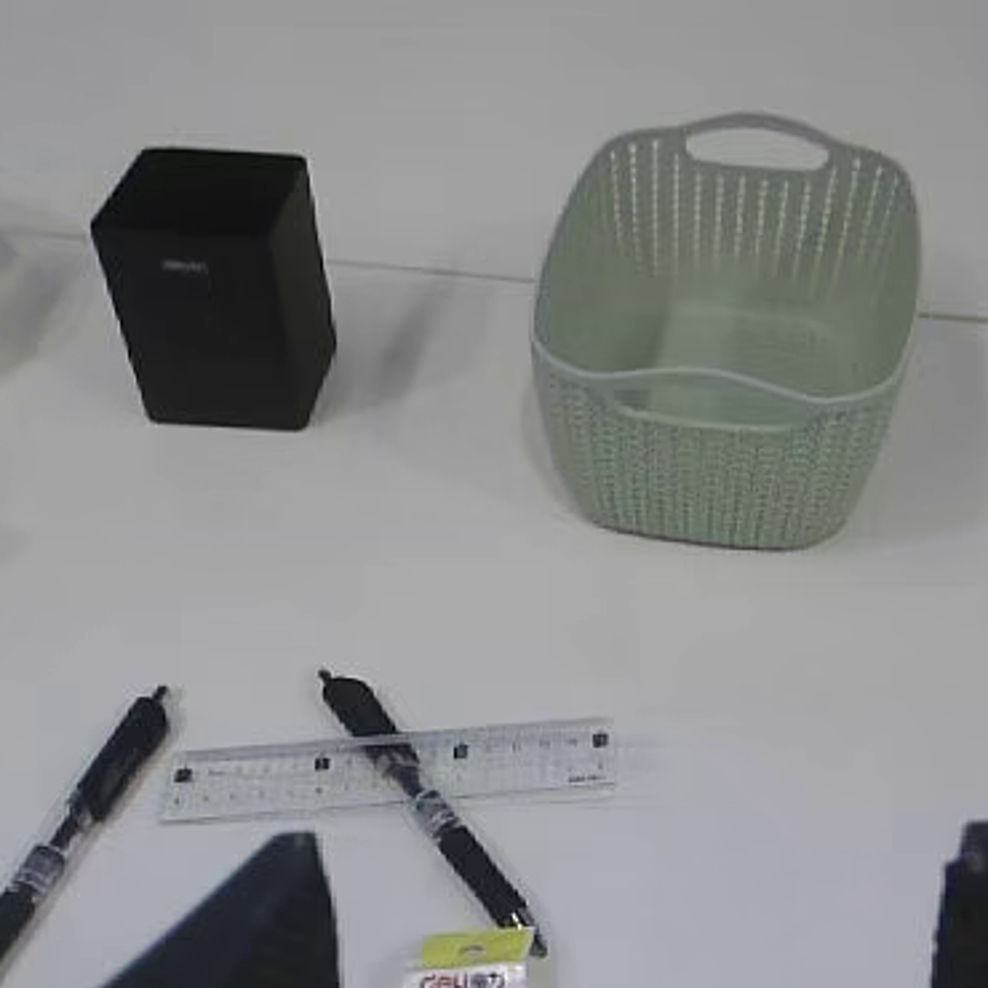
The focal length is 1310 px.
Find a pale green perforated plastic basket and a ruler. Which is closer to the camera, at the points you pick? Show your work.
Pale green perforated plastic basket: at (722, 305), depth ≈ 67.8 cm
Ruler: at (276, 781), depth ≈ 46.9 cm
Compare the depths: 46.9 < 67.8
Closer to the camera: ruler
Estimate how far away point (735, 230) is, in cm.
65.6
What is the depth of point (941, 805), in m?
0.47
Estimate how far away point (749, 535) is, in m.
0.55
